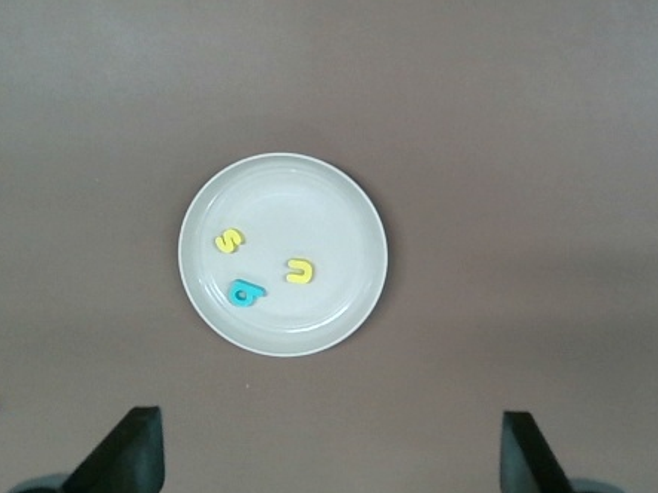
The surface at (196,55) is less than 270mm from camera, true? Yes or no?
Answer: no
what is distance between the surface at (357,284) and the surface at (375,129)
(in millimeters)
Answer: 151mm or so.
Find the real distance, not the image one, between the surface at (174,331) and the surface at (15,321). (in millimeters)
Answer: That's roughly 163mm.
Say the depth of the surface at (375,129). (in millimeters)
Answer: Close to 544mm.
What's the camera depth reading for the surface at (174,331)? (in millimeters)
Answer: I'd estimate 605mm.
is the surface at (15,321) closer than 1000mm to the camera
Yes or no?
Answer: yes
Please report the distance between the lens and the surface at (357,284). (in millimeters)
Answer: It's roughly 568mm from the lens.
